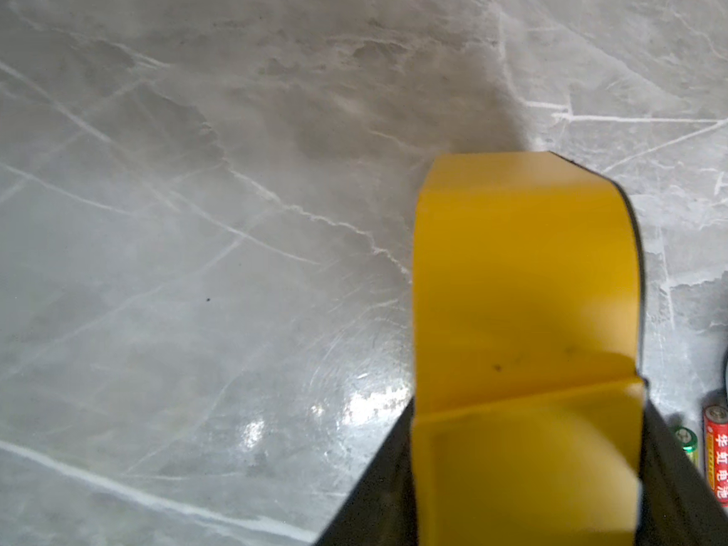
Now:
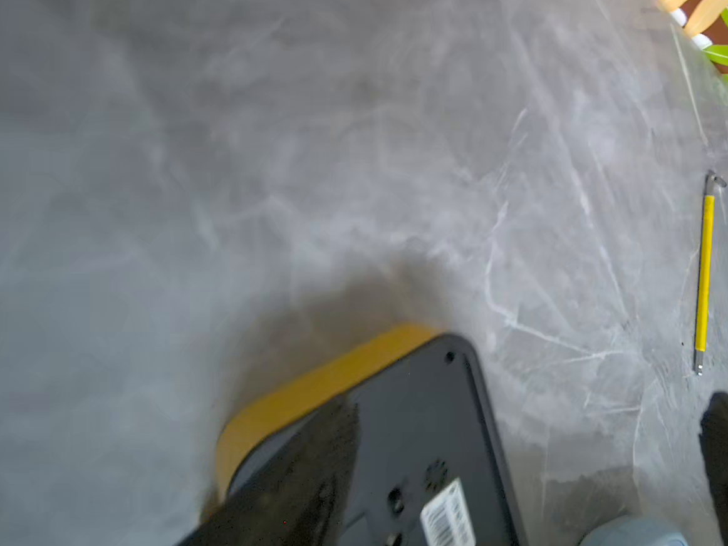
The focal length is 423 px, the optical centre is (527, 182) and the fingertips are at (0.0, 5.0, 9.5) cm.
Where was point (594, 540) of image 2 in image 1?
out of view
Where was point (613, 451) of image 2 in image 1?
out of view
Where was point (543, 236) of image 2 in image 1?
out of view
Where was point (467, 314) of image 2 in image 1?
[488, 123]
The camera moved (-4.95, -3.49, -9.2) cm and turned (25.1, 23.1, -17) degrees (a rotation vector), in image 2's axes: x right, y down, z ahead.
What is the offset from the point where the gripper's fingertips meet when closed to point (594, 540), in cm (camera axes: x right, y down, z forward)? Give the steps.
Match in image 1: out of view, so can't triangulate
Depth by eye: about 27.7 cm
Right of the camera: about 4.4 cm
Down from the camera: about 22.0 cm
Offset = (right, down, depth) - fingertips = (4.4, 22.0, 27.7) - (0.0, 5.0, 9.5) = (4.4, 17.0, 18.2) cm
Between the fingers? no
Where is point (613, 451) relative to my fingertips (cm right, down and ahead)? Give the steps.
Match in image 1: out of view, so can't triangulate
Depth by eye: about 30.8 cm
Right of the camera: about 6.3 cm
Down from the camera: about 18.3 cm
Offset = (right, down, depth) - fingertips = (6.3, 18.3, 30.8) - (0.0, 5.0, 9.5) = (6.3, 13.3, 21.3) cm
Between the fingers? no
